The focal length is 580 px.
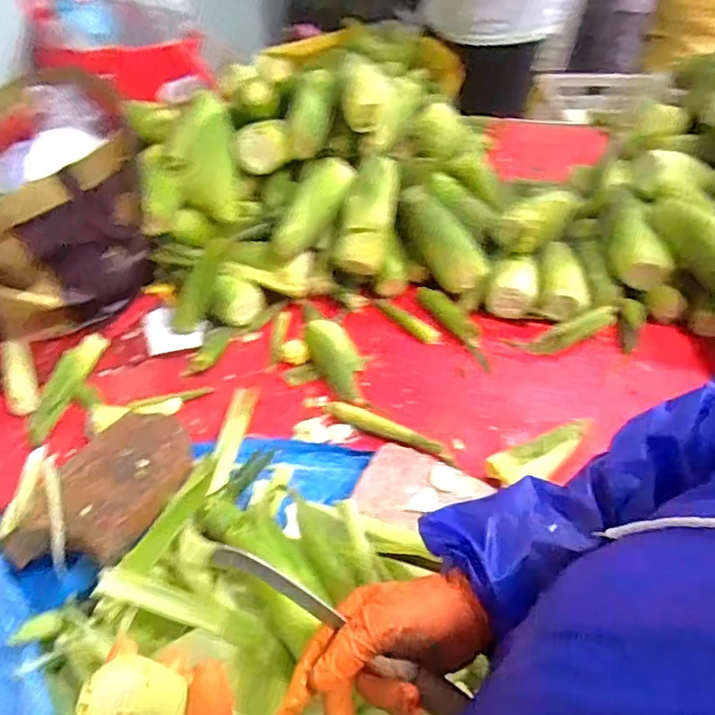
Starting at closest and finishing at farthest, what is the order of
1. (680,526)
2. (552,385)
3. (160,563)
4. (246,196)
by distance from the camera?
(680,526) < (160,563) < (552,385) < (246,196)

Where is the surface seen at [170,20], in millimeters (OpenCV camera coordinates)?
(-384, -690, 1167)

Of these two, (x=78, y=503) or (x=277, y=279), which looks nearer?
(x=78, y=503)

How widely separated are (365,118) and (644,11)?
74.79 inches

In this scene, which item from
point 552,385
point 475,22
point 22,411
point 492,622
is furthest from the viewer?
point 475,22

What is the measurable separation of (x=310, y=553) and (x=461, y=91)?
1.58m

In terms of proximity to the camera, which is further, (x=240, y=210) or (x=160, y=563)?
(x=240, y=210)

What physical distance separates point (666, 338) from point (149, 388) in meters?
0.75

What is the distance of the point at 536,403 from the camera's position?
0.79 metres

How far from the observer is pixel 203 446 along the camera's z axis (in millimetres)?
694

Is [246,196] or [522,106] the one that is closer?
[246,196]

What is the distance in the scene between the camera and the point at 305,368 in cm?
80.5

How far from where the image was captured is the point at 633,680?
0.22 metres

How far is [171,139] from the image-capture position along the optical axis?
899mm

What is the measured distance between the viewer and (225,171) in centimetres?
89.2

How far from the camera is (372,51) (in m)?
1.54

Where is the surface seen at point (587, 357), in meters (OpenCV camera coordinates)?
(0.329, 0.001, 0.863)

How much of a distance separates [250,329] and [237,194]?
22.8 cm

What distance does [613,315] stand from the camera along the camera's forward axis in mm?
885

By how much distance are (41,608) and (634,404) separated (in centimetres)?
73.5

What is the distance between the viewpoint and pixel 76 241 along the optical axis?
2.453 feet

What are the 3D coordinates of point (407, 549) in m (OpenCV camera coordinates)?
(0.047, 0.183, 0.558)

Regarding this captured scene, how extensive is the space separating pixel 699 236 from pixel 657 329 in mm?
165
